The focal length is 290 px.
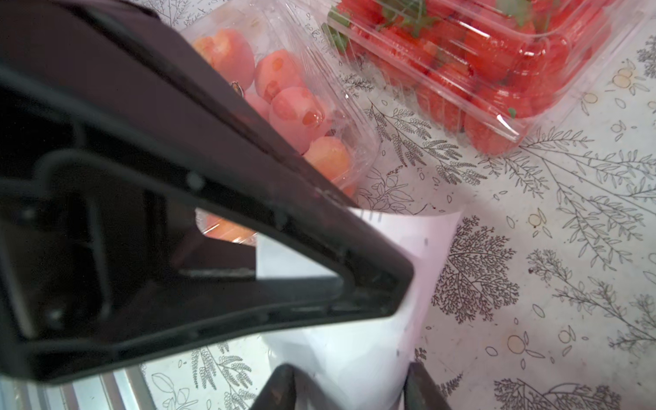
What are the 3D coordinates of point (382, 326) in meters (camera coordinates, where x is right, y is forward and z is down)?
(0.015, 0.075, 0.030)

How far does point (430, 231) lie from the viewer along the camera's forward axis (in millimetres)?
71

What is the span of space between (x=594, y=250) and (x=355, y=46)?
0.672 feet

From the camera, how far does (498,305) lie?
16.7cm

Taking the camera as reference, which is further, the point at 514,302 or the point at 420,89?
the point at 420,89

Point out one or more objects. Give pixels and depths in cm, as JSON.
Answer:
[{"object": "white sticker sheet", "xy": [427, 244], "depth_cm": 7.3}]

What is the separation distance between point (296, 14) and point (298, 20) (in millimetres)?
12

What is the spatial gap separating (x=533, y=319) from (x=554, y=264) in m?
0.034

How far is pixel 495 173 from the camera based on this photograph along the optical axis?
0.197 meters

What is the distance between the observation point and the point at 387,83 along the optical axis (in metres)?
0.241

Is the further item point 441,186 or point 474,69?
point 441,186

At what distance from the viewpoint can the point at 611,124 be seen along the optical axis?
18.8 centimetres

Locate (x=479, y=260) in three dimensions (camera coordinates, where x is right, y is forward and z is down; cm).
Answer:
(9.6, 17.9, 3.3)

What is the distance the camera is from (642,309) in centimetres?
14.7

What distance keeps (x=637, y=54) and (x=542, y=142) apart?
0.097 meters

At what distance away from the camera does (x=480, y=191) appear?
19.5 cm

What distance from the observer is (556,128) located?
0.645ft
